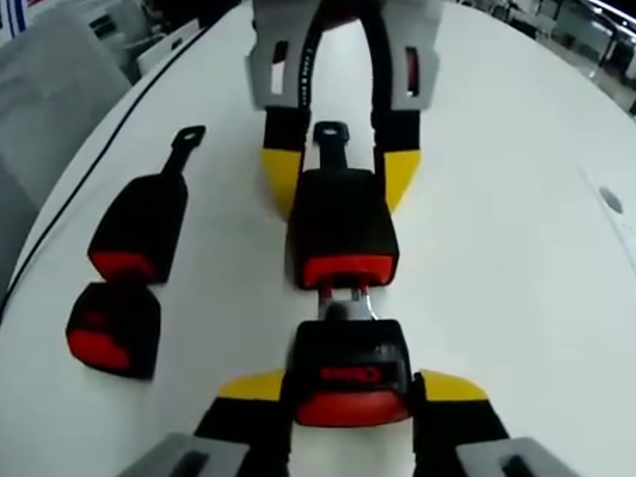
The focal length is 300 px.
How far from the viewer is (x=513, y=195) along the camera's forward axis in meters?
0.202

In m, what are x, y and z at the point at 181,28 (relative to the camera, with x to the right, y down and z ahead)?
(-0.430, -0.637, 0.669)

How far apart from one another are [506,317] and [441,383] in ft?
0.280

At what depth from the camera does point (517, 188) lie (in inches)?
8.15

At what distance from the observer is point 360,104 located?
0.883 ft

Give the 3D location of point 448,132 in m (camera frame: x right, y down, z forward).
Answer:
(0.120, -0.100, 0.246)

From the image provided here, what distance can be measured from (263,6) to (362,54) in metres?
0.318

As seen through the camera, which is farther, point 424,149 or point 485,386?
point 424,149

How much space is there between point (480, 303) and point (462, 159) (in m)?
0.132

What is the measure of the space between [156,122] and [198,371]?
251 millimetres

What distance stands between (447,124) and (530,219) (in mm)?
125

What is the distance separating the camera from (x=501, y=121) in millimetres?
272

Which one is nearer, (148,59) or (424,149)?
(424,149)

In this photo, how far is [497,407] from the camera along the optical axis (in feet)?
0.375

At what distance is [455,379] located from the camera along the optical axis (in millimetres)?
90

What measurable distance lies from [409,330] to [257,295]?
0.081m

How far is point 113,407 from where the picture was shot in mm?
112

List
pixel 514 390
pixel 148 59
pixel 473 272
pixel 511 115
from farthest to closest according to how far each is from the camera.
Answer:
1. pixel 148 59
2. pixel 511 115
3. pixel 473 272
4. pixel 514 390

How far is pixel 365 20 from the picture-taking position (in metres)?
0.119

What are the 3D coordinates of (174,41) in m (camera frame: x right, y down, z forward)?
(-0.427, -0.567, 0.647)

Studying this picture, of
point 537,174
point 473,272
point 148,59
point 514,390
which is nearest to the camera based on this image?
point 514,390

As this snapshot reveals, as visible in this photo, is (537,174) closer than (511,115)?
Yes

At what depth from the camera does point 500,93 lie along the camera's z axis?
32.4cm
